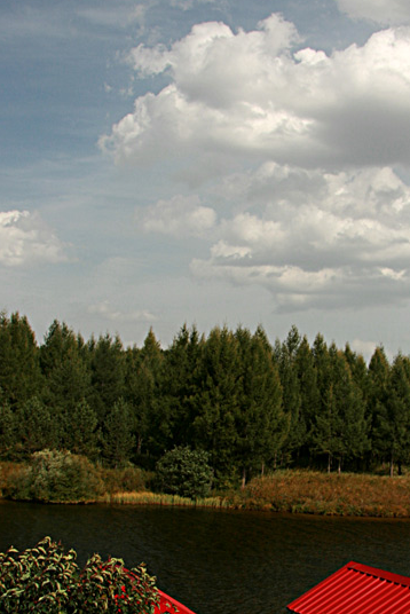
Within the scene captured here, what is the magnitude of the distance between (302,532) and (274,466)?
19.7 meters

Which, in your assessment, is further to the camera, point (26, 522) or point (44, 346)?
point (44, 346)

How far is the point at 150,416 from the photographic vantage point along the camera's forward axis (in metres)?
58.1

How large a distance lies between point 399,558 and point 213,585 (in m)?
10.0

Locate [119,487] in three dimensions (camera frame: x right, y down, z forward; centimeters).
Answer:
(-577, 1229, 5075)

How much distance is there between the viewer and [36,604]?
184 inches

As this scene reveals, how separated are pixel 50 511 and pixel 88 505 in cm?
384

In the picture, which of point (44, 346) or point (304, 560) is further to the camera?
point (44, 346)

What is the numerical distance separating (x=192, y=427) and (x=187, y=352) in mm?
6520

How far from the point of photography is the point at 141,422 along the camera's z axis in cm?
6334

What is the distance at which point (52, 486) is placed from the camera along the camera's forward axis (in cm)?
4715

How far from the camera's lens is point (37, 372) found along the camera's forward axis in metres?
63.3

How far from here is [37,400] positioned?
179 feet

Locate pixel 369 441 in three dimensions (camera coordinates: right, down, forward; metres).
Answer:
(13.39, 11.01, 59.65)

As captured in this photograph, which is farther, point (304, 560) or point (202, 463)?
point (202, 463)

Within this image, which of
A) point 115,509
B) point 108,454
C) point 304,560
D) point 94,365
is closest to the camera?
point 304,560

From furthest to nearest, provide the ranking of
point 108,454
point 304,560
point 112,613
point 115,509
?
point 108,454, point 115,509, point 304,560, point 112,613

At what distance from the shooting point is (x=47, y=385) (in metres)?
61.5

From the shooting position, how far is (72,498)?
4708 centimetres

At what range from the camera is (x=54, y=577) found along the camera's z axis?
16.1ft

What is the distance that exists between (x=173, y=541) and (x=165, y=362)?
25.1m

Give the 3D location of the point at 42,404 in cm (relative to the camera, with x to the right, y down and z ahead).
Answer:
(-1173, 724, 5560)

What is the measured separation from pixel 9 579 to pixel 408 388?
193ft
